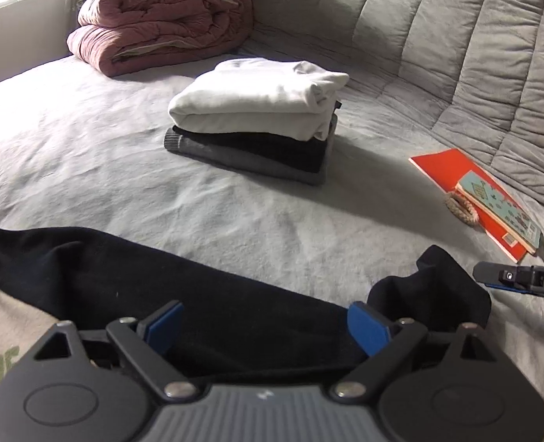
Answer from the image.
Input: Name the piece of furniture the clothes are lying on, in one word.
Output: Bed
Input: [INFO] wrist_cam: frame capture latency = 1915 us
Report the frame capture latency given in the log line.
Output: 1915 us
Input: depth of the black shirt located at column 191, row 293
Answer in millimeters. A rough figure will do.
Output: About 194 mm.
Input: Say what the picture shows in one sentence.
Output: The picture shows a gripper over a black garment laid out on a grey-sheeted bed, with a pile of folded cloth behind it.
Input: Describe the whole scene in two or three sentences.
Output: A black garment is spread across a light grey sheet in front of two dark gripper jaws with blue parts. Behind it is a stack of folded white, black and grey cloth, with a bundled pinkish-brown quilt farther back. On the right, a beaded loop rests against a flat red-orange item with a greenish panel.
